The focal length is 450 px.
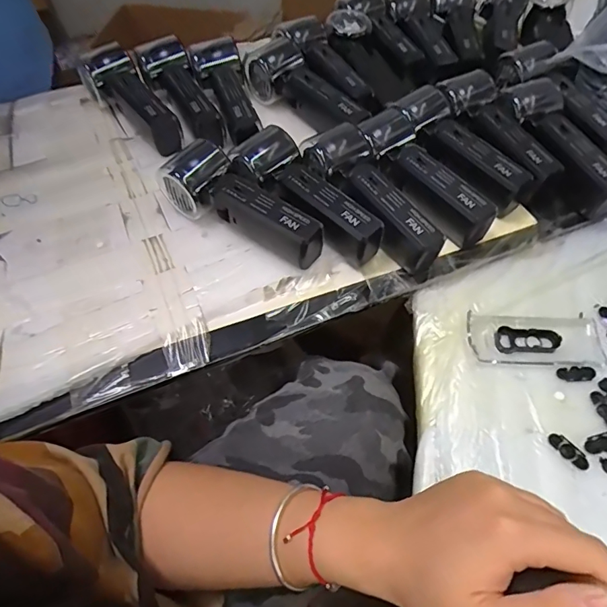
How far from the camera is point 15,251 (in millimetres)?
419

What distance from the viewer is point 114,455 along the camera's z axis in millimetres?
322

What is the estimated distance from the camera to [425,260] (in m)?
0.394

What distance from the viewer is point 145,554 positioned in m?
0.293

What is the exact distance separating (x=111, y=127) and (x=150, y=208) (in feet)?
0.472

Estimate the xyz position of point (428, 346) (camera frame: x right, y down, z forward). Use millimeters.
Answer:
(105, 36, 379)

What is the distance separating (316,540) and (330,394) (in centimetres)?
12.4

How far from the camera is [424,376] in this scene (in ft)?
1.198

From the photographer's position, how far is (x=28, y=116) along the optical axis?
1.769ft

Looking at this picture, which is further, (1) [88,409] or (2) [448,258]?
(2) [448,258]

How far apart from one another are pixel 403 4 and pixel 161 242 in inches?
18.36

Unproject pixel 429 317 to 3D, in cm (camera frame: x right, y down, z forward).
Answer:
(10.9, 1.2, 39.1)

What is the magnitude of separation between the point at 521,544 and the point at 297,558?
5.06 inches

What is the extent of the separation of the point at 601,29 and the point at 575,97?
81 millimetres

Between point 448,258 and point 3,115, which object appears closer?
point 448,258

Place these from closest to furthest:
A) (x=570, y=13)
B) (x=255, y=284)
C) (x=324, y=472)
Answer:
(x=324, y=472) < (x=255, y=284) < (x=570, y=13)

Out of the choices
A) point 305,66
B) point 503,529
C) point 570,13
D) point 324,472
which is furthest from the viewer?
point 570,13

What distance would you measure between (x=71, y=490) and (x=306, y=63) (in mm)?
483

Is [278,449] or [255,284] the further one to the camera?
[255,284]

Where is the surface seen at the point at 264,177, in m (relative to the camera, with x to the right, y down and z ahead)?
(-0.037, -0.118, 0.423)

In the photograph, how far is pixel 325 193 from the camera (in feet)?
1.294

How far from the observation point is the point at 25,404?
339mm

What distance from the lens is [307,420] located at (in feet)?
1.177
